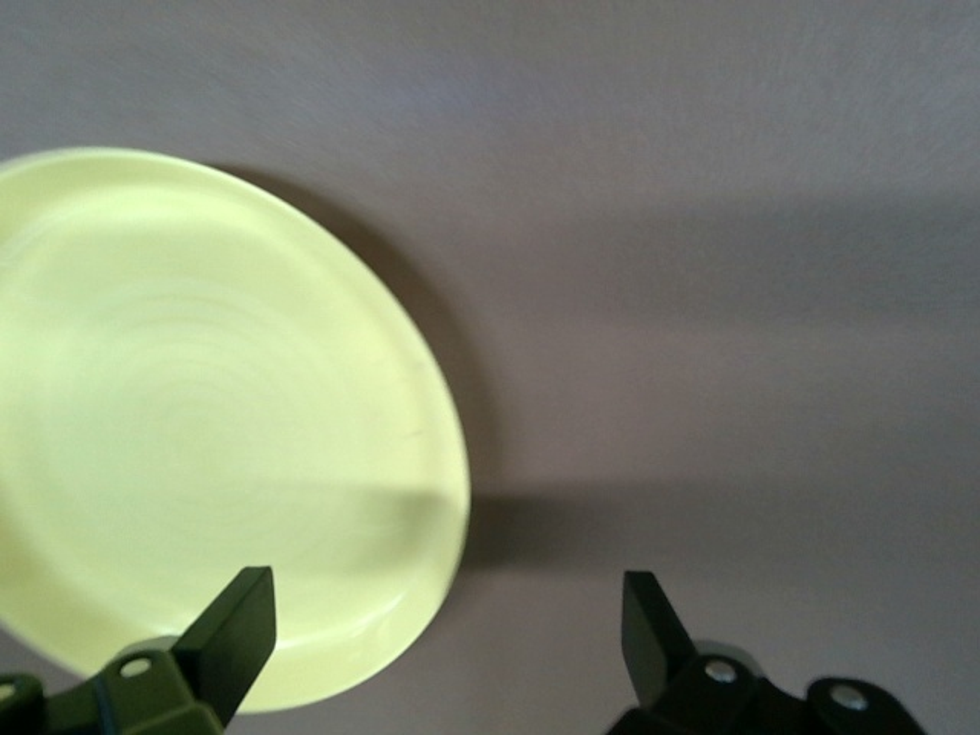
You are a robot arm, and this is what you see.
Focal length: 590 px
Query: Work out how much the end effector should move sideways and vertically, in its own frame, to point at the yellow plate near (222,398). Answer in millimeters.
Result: 74 mm to the left; 48 mm up
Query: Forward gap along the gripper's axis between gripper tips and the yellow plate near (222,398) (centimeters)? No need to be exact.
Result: Approx. 3 cm
